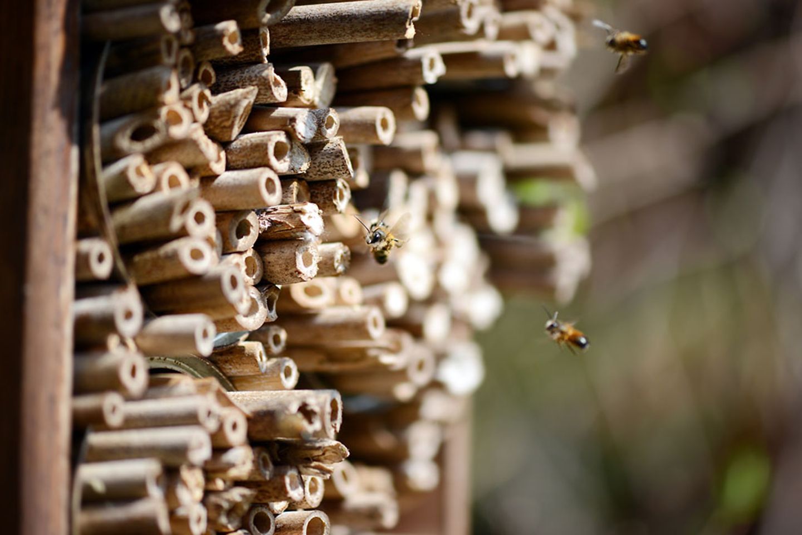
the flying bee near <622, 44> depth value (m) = 0.366
